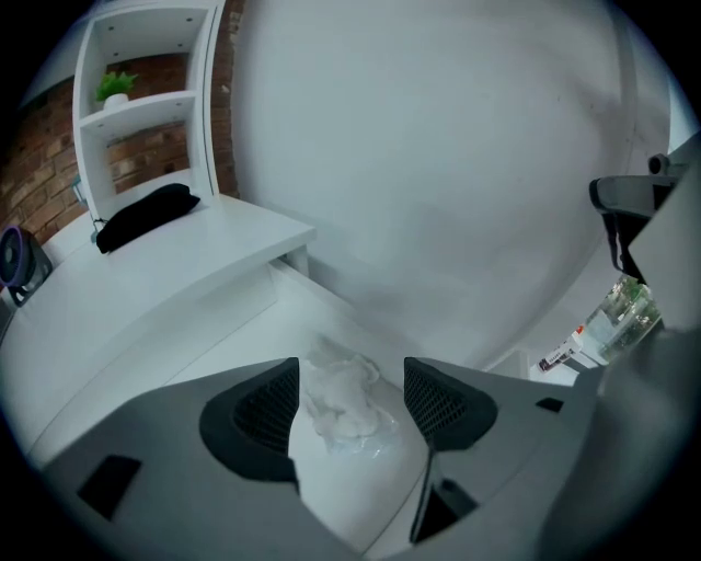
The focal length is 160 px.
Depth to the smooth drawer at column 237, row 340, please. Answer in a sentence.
That's 18.5 cm.

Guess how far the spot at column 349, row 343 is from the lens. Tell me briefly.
17.8 cm, roughly.

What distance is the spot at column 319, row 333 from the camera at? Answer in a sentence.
It's about 20.5 cm away.

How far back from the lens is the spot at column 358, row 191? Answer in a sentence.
It's about 31.9 cm away.

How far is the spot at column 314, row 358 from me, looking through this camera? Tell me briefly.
Approximately 18.6 cm.

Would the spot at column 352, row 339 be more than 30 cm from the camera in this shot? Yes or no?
No

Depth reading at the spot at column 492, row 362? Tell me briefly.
Estimated at 31.7 cm.

